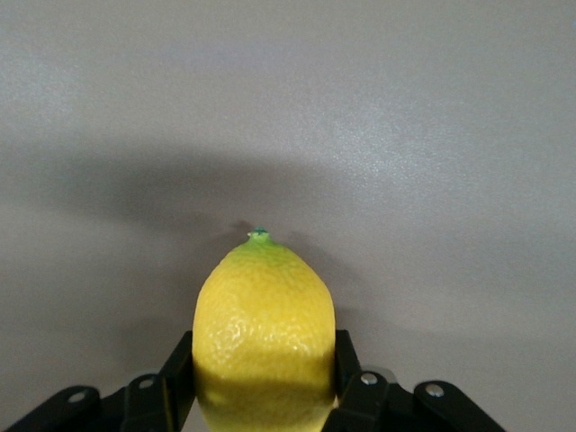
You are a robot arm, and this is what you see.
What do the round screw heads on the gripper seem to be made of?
Metal

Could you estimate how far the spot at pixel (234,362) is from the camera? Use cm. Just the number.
11.8

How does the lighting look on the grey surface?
Dim and uneven, with soft shadows

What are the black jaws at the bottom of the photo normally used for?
They are used for gripping and holding objects.

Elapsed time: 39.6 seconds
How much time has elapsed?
The elapsed time is 39.6 seconds.

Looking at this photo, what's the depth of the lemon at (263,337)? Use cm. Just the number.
11.8

